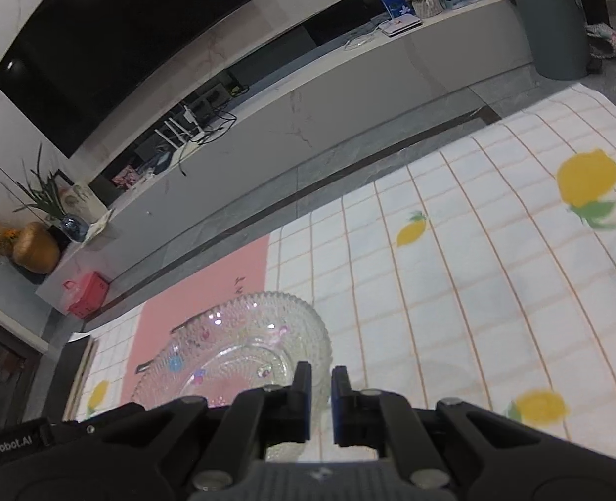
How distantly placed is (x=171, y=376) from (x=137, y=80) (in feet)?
5.264

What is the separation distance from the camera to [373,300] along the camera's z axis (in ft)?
1.201

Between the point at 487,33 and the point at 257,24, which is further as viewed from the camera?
the point at 257,24

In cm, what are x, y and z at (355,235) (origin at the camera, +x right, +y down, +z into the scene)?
(5.6, -1.9, 44.4)

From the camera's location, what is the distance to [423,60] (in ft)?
4.034

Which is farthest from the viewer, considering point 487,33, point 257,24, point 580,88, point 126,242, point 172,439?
point 126,242

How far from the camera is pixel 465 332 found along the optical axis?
289 mm

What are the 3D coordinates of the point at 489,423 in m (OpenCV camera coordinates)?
(0.041, 0.038, 0.070)

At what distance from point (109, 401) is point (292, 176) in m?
1.186

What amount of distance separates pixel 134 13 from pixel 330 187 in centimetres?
111.2

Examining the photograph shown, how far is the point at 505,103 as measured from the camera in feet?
3.618

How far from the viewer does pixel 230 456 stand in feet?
0.197

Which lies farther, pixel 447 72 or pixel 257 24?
pixel 257 24

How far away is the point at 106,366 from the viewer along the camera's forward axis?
0.599 m

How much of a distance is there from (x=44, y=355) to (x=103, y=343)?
220.8cm

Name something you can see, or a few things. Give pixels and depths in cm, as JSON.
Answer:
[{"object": "plate", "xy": [239, 343], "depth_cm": 19.2}]

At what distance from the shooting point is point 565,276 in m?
0.263

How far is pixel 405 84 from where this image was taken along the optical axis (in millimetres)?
1302
